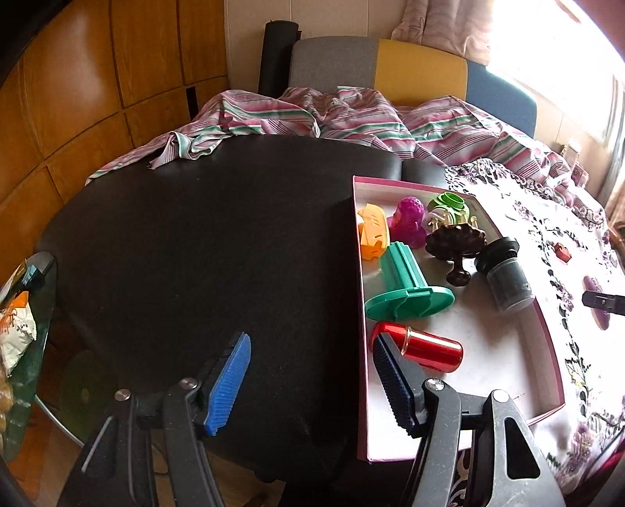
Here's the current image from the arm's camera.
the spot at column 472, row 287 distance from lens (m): 0.207
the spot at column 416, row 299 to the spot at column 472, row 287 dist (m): 0.097
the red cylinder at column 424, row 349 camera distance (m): 0.145
